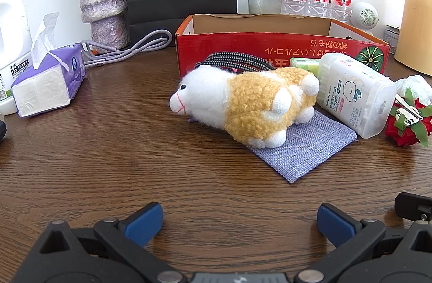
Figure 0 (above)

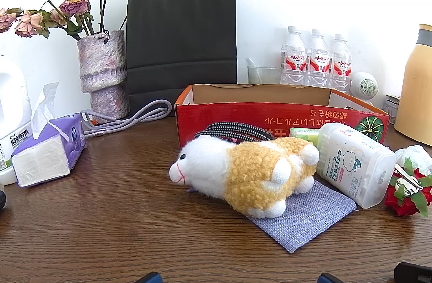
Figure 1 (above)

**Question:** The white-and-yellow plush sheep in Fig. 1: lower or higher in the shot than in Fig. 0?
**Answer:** lower

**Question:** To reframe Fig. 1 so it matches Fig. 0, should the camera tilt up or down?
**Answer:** down

